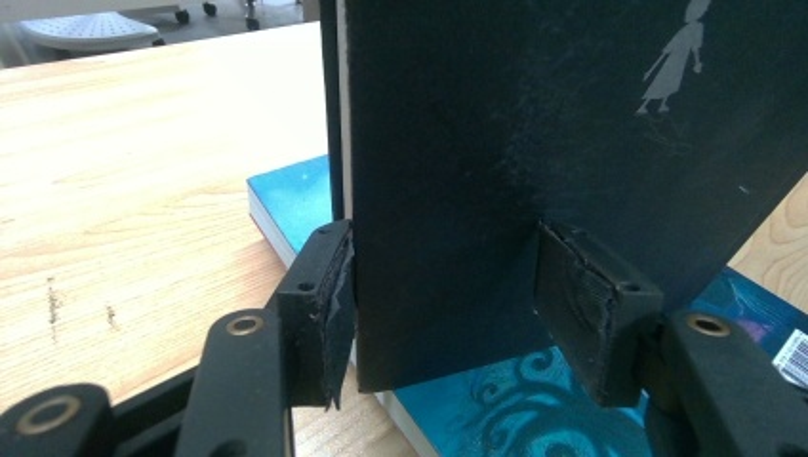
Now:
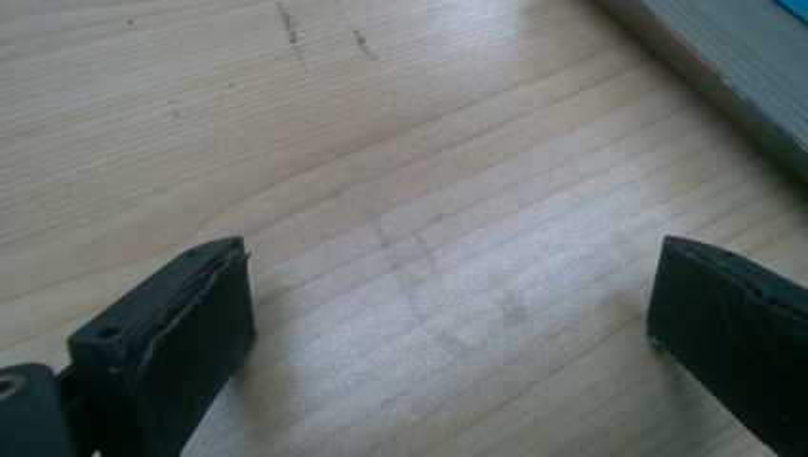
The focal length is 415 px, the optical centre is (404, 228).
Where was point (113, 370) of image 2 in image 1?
on the gripper
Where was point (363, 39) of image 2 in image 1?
[113, 313]
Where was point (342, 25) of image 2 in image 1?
[99, 303]
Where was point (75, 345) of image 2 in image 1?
on the gripper
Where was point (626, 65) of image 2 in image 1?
hidden
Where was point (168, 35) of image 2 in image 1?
out of view
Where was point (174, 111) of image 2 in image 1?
out of view
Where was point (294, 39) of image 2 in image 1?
[54, 319]
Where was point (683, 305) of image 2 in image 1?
on the gripper
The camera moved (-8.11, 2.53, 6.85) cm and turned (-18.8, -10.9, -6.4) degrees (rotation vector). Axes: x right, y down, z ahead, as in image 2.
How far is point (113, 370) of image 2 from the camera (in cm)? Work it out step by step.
Match in image 1: it moves with the camera, so can't triangulate
Depth by eye ≈ 5.4 cm
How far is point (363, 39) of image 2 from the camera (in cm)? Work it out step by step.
Match in image 1: (113, 313)
Lens distortion: small
Without the rotation = (113, 313) rotated by (18.8, 10.9, 6.4) degrees = (219, 148)
Disparity in x = 219 - 363 = -144 px
Pixels from centre = 219 - 404 = -185 px
Depth = (focal length × move right - pixels from centre × move ahead) / disparity = (415 × (-8.11) - (-185) × 6.85) / (-144) = (-3365.65 - (-1267.25)) / (-144) = -2098.4 / (-144) = 14.6 cm
